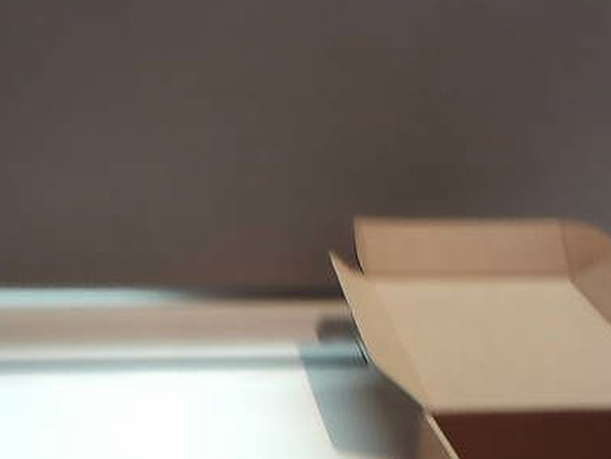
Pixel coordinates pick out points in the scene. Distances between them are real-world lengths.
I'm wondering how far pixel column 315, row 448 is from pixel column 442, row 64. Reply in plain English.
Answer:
Pixel column 315, row 448 lies at a distance from pixel column 442, row 64 of about 0.387 metres.
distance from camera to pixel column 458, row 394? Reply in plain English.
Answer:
Looking through the camera, pixel column 458, row 394 is about 0.525 metres away.
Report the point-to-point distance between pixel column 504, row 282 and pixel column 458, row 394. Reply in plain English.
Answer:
Taking depth into account, pixel column 504, row 282 and pixel column 458, row 394 are 0.183 metres apart.
